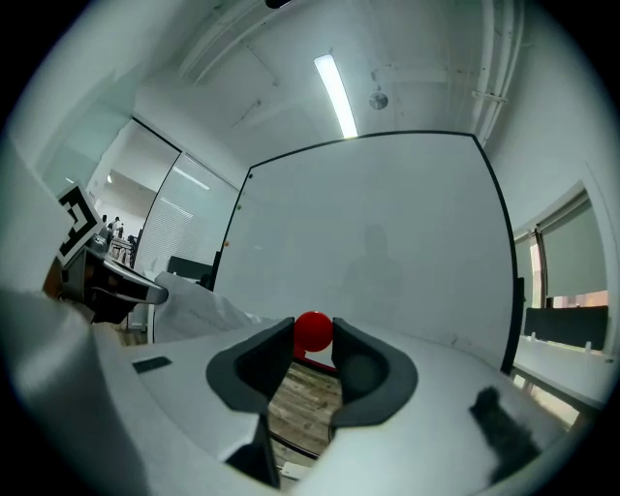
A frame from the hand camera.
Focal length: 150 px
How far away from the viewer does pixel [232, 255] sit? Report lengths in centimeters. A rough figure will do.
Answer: 66cm
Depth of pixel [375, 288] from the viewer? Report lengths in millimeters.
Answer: 366mm
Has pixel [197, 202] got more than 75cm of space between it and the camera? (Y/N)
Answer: Y
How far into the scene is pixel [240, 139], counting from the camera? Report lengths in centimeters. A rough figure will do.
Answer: 233cm
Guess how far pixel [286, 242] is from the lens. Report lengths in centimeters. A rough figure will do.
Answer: 54cm
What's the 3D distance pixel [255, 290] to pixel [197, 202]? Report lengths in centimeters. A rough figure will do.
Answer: 210cm
